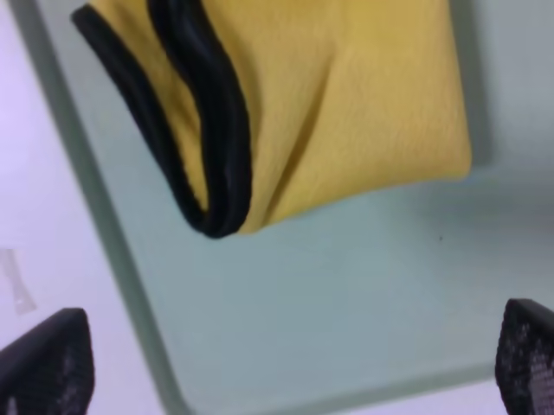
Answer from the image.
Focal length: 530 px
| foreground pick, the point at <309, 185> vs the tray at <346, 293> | the point at <309, 185> |
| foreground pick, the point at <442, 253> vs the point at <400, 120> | the point at <400, 120> |
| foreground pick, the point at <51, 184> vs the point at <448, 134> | the point at <448, 134> |
